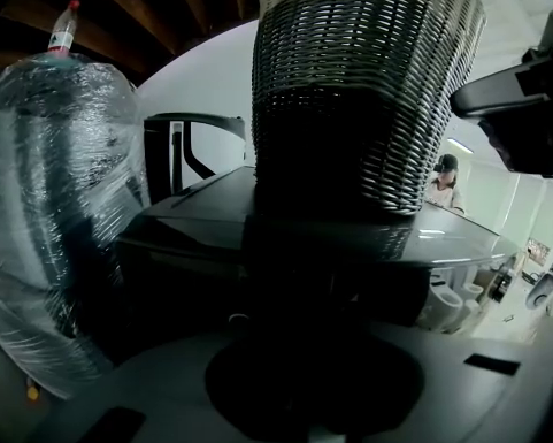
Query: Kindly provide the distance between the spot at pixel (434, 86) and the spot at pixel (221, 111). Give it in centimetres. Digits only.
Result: 146.1
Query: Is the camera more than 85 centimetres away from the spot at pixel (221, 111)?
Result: Yep
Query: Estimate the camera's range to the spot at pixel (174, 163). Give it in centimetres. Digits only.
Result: 86.3
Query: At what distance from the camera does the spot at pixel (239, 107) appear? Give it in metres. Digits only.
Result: 1.234
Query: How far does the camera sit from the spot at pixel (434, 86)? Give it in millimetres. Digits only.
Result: 131
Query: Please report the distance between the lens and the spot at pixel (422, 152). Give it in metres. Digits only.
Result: 0.172
